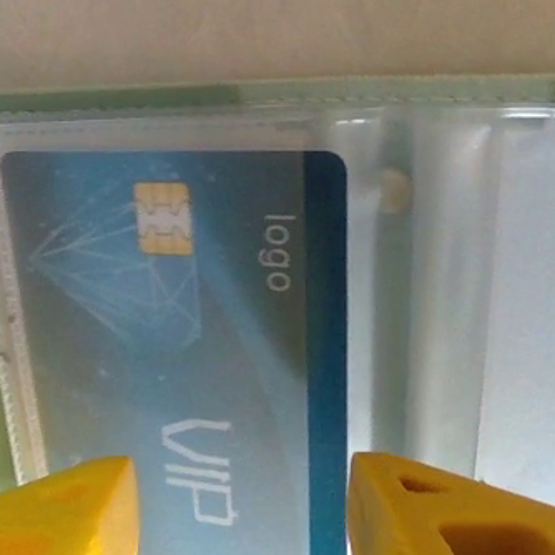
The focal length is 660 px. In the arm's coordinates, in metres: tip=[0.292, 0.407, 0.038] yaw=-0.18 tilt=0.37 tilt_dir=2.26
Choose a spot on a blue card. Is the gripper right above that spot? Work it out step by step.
Blue card: at (180, 275)
Going straight down, the gripper lands at: (260, 450)
Offset right in the picture ≈ -0.012 m
Offset up in the picture ≈ 0.029 m
Picture right, in the arm's axes = (cos(yaw), sin(yaw)) = (cos(-0.18), sin(-0.18)) = (0.984, -0.179)
Picture up, in the arm's axes = (-sin(yaw), cos(yaw)) = (0.179, 0.984)
Move = offset right × picture right + offset up × picture up = -0.012 × (0.984, -0.179) + 0.029 × (0.179, 0.984) = (-0.007, 0.031) m
Target = tip + move = (0.292, 0.407) + (-0.007, 0.031) = (0.285, 0.438) m
Length of the move = √((-0.007)² + 0.031²) = 0.032 m
Lined up (within 0.02 m)? 0.032 ≥ 0.02, so no
